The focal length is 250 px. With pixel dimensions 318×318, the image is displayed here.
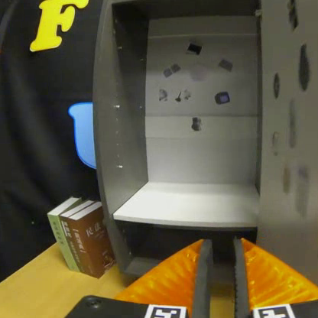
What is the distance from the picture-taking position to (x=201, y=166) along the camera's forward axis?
2.544ft

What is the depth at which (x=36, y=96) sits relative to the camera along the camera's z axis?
39.01 inches

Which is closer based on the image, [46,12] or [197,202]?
[197,202]

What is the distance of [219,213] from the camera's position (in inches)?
21.18

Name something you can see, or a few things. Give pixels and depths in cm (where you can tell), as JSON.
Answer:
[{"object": "pale wooden table", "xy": [36, 297]}, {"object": "grey wooden cabinet", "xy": [124, 118], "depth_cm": 63.4}]

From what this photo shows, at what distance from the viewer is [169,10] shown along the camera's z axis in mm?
582

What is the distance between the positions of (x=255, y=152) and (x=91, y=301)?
0.72 m

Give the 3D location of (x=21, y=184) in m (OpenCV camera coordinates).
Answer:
(-0.657, 0.150, 1.051)

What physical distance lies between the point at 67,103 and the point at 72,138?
0.534 feet

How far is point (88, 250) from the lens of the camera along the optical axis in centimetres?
69.4

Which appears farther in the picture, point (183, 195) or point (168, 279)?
point (183, 195)

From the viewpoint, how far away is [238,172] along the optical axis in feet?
2.46

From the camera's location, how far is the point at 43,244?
1109 mm

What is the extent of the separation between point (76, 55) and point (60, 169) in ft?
1.78

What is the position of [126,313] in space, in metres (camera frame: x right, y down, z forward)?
(-0.016, 0.061, 0.071)

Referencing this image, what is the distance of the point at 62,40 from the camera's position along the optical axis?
3.020ft

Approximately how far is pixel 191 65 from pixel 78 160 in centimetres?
62.0

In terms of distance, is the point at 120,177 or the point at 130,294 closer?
the point at 130,294
